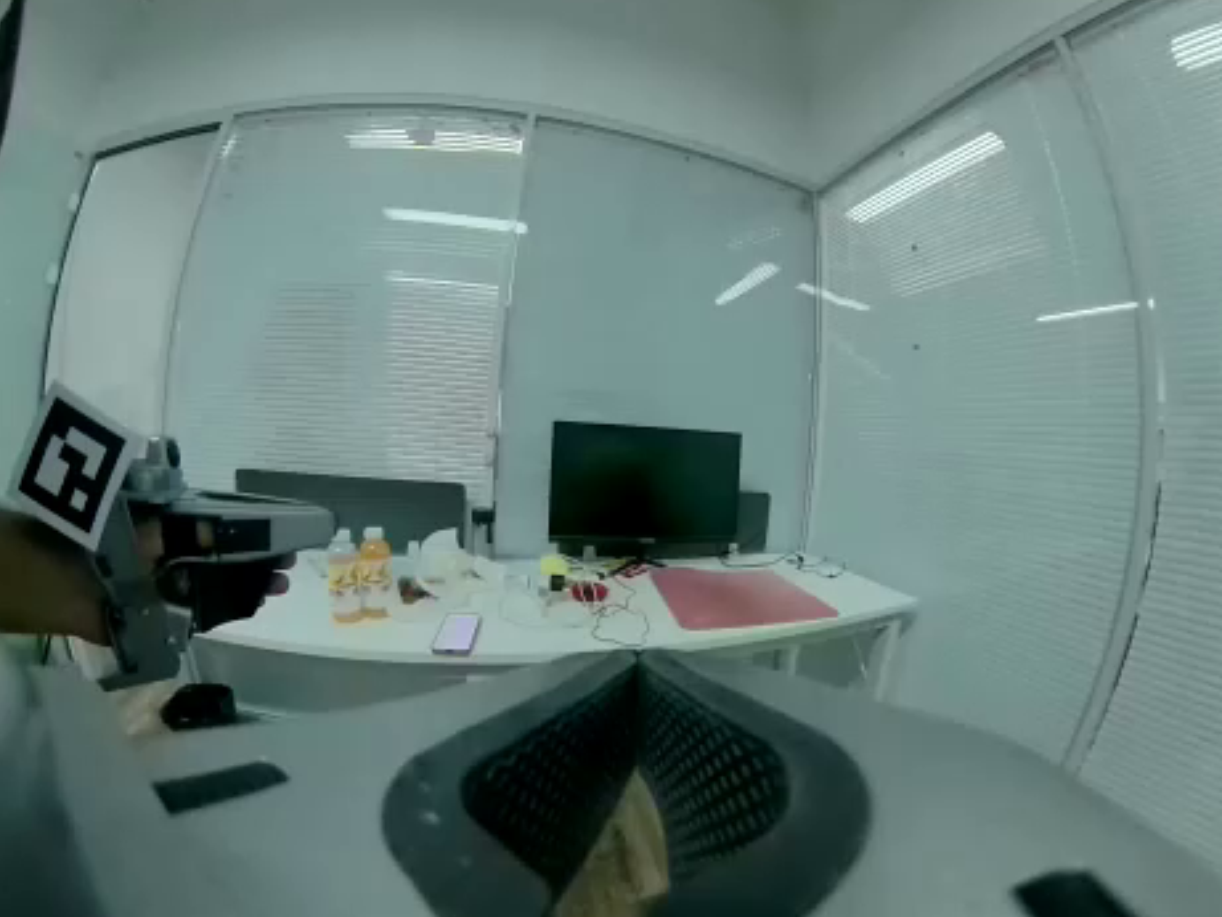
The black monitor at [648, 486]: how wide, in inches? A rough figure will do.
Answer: 15 inches.
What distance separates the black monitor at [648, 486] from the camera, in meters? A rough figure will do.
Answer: 1.24 meters.
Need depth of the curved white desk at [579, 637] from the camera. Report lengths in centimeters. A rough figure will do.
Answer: 82 centimeters.
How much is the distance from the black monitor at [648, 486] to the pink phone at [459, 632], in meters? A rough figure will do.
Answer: 0.69 meters.
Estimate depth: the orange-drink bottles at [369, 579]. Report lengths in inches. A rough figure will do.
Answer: 30 inches.
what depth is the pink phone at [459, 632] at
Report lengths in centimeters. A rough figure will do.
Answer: 76 centimeters.
